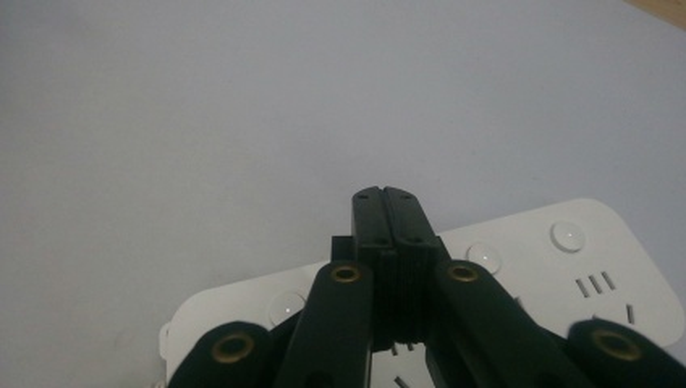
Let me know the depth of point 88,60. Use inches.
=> Point 88,60 is at a depth of 9.6 in.
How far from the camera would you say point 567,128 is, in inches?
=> From the lens, point 567,128 is about 9.1 in away.
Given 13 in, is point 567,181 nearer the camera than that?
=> Yes.
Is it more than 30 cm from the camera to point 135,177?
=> No.
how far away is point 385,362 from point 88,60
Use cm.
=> Straight-line distance, point 88,60 to point 385,362: 27.2 cm.
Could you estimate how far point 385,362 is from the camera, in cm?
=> Point 385,362 sits 13.0 cm from the camera.
